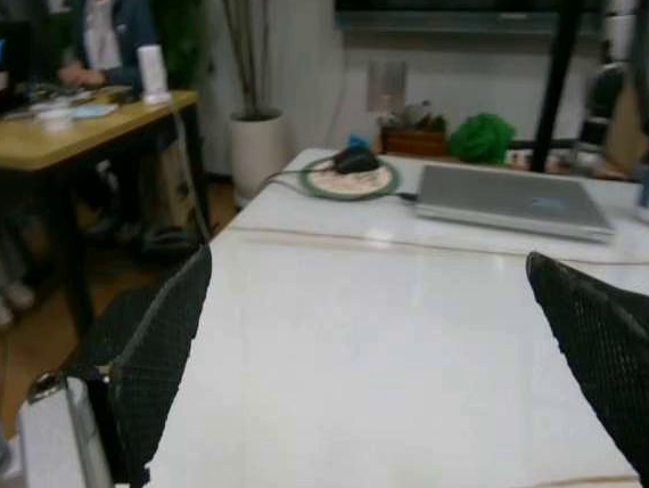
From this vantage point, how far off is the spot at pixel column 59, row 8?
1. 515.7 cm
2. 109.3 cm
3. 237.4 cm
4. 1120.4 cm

3

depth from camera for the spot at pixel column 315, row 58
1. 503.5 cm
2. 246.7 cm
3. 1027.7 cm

2

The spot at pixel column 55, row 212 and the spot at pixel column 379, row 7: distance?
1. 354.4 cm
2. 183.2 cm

2

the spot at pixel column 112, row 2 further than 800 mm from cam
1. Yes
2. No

1

